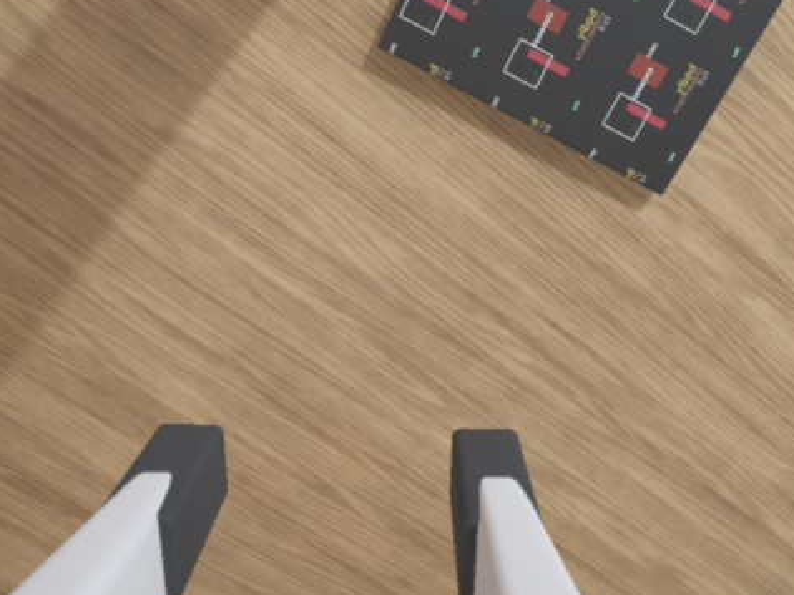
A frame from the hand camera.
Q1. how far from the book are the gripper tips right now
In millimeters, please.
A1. It's 310 mm.

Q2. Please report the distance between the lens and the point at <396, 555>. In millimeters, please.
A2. It's about 473 mm away.

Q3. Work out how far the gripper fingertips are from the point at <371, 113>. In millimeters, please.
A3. About 302 mm.

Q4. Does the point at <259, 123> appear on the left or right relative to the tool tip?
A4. Left!

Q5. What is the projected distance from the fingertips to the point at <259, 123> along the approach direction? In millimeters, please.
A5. Roughly 300 mm ahead of the tips.

